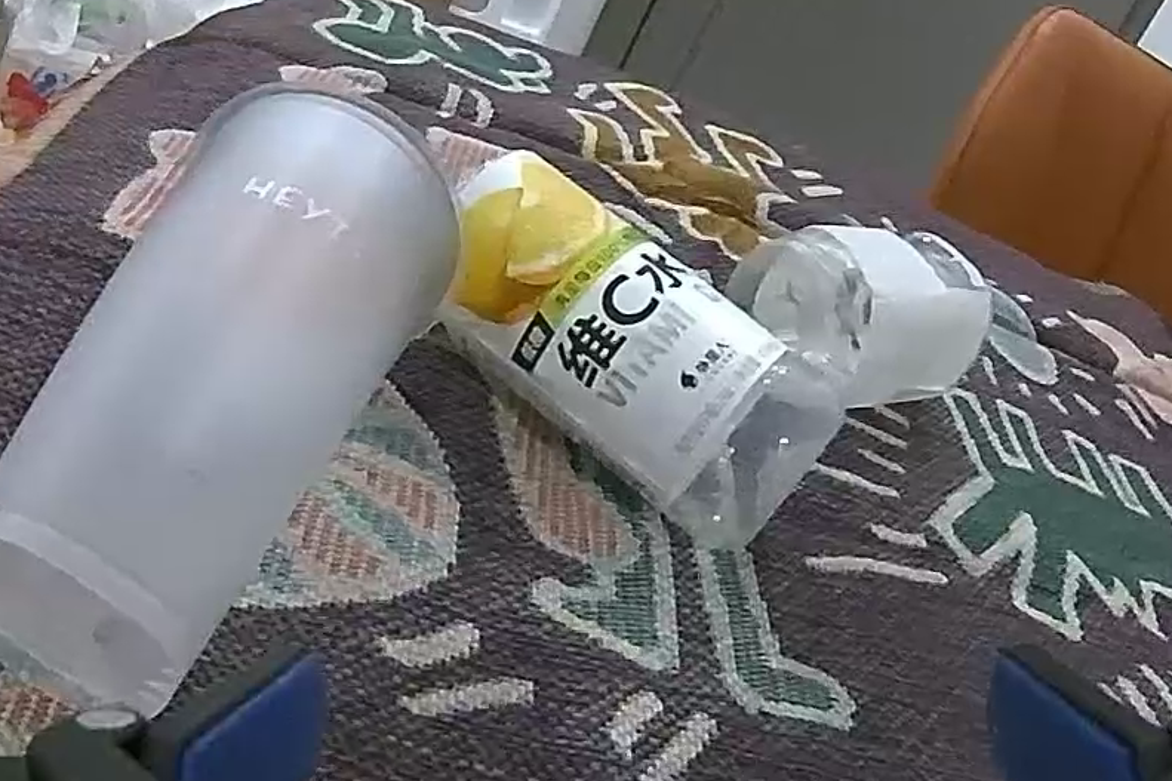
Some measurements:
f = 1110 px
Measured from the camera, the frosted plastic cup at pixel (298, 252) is 23.6 centimetres away.
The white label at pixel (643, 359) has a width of 6.1 centimetres.
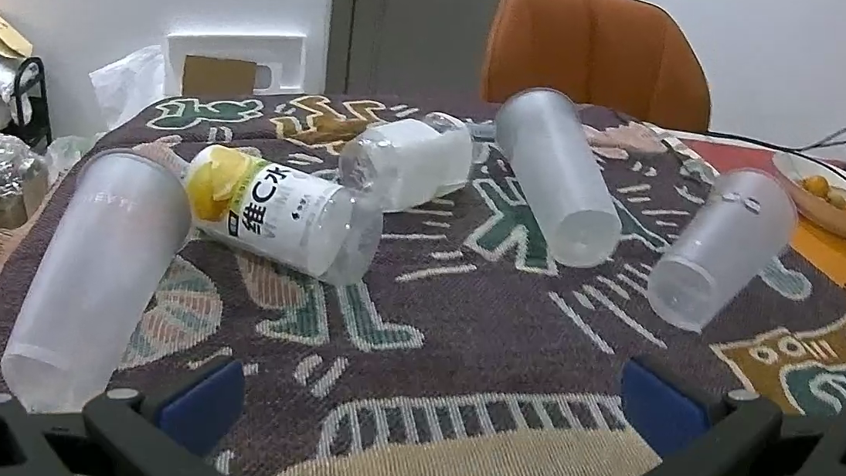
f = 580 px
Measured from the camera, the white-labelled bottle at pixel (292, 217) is 33.8 centimetres away.
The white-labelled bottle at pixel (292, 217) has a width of 5.8 centimetres.
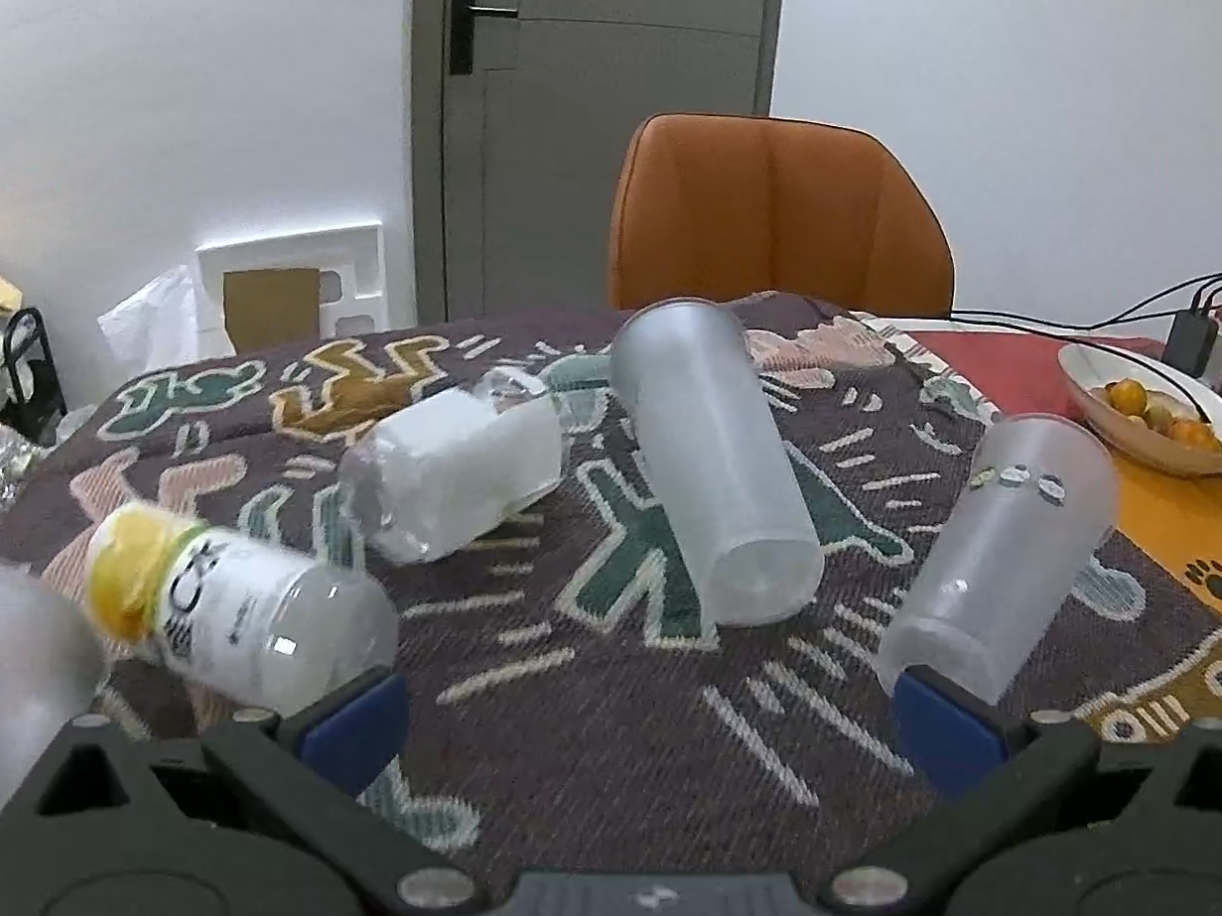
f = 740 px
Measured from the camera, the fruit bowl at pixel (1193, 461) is 46.4 centimetres away.
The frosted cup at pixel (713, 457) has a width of 6.8 centimetres.
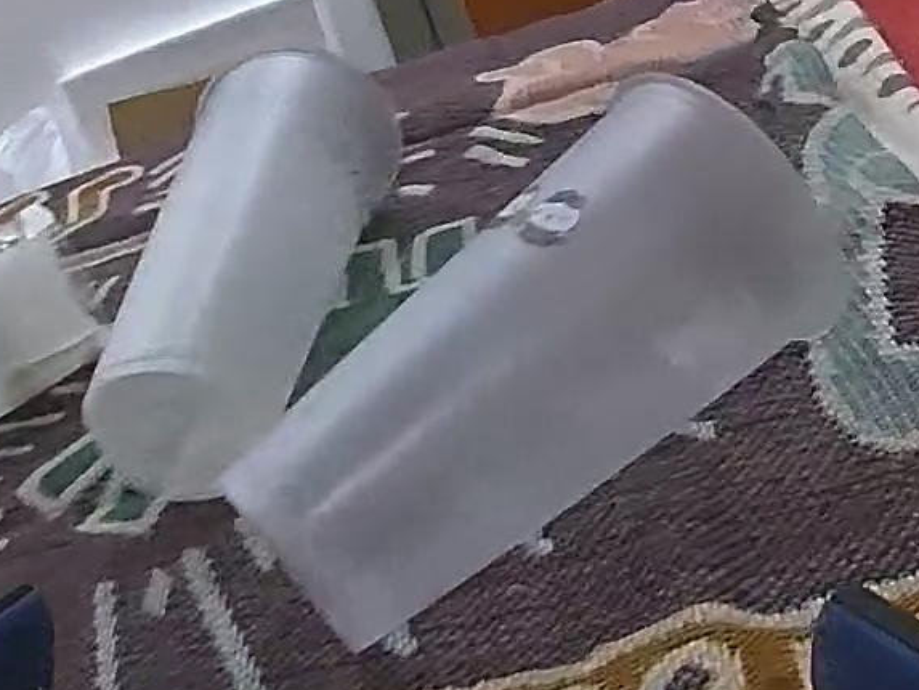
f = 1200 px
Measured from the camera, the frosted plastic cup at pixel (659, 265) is 27.5 centimetres away.
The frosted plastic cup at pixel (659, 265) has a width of 6.4 centimetres.
